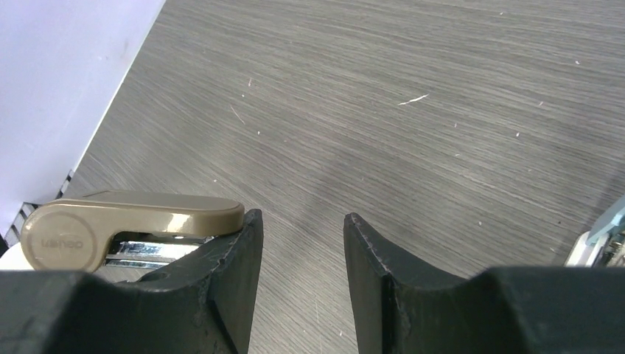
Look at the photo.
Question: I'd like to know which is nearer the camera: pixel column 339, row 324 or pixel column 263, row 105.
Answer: pixel column 339, row 324

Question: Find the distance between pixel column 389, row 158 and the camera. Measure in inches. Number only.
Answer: 10.6

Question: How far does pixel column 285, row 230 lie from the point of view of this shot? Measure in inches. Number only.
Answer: 11.8

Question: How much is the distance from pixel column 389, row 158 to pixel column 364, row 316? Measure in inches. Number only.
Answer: 7.6

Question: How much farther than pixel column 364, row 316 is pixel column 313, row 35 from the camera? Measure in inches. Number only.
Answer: 9.6

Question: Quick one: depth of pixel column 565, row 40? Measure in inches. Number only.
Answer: 9.1

